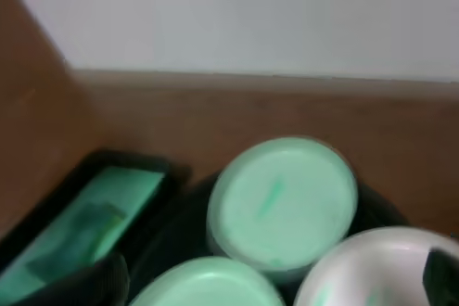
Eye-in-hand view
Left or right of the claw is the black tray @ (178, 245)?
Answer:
left
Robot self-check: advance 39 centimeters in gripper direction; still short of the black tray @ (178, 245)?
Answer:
no
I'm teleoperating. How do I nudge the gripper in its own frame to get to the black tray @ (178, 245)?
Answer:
left: 12.1 centimeters, down: 18.7 centimeters and forward: 24.2 centimeters
